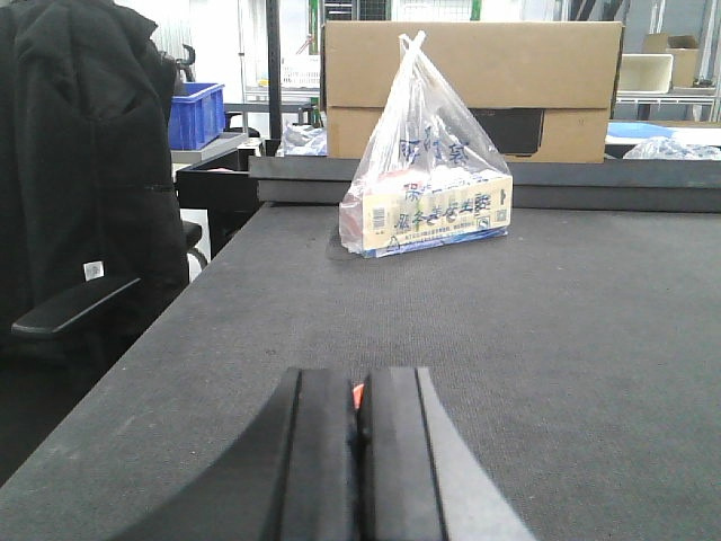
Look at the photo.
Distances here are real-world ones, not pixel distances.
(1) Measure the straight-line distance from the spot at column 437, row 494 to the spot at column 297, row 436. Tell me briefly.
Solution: Around 2.3cm, point to point.
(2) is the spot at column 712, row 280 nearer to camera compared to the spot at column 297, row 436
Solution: No
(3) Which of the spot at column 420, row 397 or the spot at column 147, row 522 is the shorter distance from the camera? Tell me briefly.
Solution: Closer: the spot at column 147, row 522
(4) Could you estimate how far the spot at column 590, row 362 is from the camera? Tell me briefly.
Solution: Around 44.6cm.
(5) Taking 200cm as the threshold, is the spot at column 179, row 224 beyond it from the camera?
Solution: No
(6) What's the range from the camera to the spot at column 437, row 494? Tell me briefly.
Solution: That's 7.4cm.
